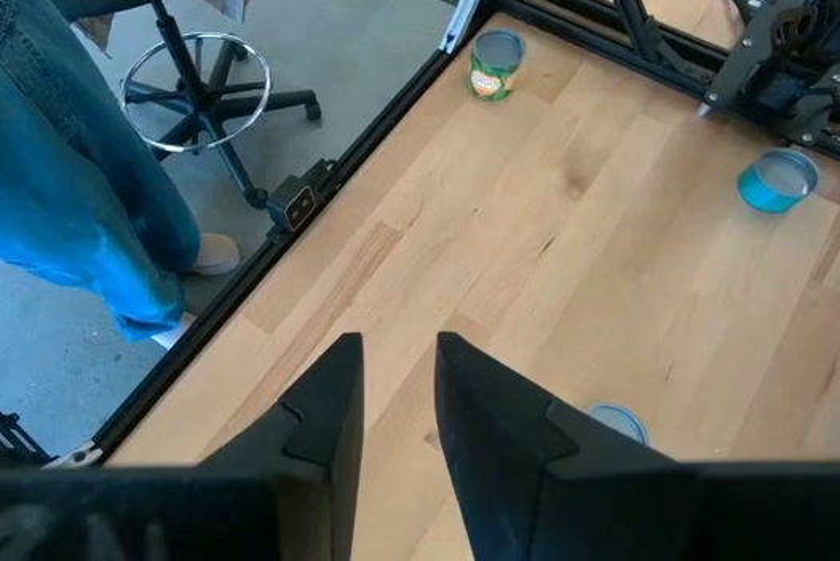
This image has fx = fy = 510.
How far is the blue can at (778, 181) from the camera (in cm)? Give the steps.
Physical size ≈ 6.2 cm
Edge pixels: (761, 157), (795, 204)
Apparent size = √((795 − 761)² + (204 − 157)²) = 58 px
Distance from the camera = focal length × physical size / apparent size = 510 × 6.2 / 58 = 54.5 cm
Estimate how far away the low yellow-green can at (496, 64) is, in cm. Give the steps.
Physical size ≈ 8.1 cm
Edge pixels: (491, 99), (501, 31)
Apparent size = √((501 − 491)² + (99 − 31)²) = 69 px
Distance from the camera = focal length × physical size / apparent size = 510 × 8.1 / 69 = 59.9 cm
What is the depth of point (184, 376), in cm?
54.2
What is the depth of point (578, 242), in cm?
57.3
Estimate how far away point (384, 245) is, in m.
0.588
